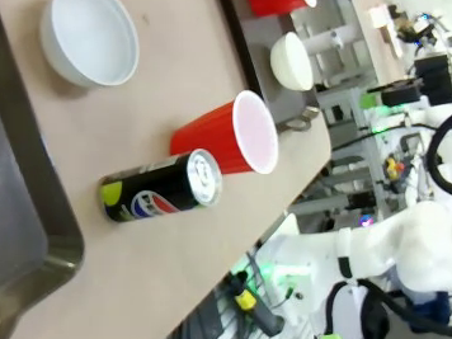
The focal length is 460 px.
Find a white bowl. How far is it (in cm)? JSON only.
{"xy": [89, 39], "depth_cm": 48.8}
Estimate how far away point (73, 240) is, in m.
0.41
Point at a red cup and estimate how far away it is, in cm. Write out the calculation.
Position in the image: (236, 132)
Edges: (209, 114), (243, 172)
Size in pixels = √((243 - 209)² + (172 - 114)²) = 67 px
Physical size ≈ 8.2 cm
Distance from the camera = focal length · physical size / size in pixels = 460 · 8.2 / 67 = 56.3 cm
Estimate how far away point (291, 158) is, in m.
0.96
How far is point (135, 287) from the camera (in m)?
0.52
